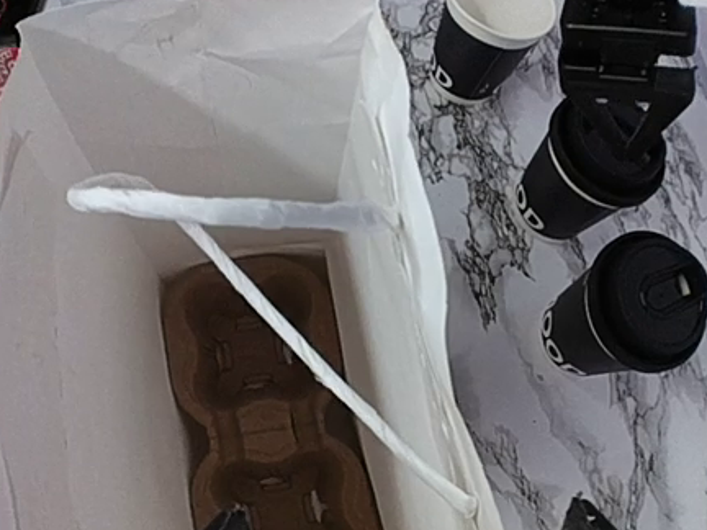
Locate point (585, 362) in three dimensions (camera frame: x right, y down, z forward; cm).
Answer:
(15.3, 6.5, 34.9)

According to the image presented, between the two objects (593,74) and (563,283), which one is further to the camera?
(563,283)

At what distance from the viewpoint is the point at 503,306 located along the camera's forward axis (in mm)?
415

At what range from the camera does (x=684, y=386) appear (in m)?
0.412

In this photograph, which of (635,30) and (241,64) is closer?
(241,64)

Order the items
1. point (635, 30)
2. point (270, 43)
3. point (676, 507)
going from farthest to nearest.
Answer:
point (676, 507) → point (635, 30) → point (270, 43)

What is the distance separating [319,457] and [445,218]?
0.667 ft

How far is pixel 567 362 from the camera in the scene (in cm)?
37.2

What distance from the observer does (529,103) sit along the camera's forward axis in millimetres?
483

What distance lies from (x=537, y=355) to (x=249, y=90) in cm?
30.5

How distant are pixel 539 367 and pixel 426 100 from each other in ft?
0.789

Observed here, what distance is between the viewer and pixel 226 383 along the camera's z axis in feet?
1.175

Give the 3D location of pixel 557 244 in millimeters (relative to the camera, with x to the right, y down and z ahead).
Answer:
(165, -16, 439)

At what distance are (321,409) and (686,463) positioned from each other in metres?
0.304

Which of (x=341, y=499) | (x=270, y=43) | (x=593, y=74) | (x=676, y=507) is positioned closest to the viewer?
(x=270, y=43)

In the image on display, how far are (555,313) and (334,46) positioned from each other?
0.884 feet

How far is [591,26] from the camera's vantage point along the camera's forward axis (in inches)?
8.88

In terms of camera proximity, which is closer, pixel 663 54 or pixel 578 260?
pixel 663 54

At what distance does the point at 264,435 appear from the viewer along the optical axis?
1.142 feet

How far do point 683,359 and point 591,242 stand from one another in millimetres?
166

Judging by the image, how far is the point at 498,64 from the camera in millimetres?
403

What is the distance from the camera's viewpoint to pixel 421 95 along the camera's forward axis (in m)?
0.470

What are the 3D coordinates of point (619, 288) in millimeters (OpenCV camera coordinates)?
(151, 14, 298)
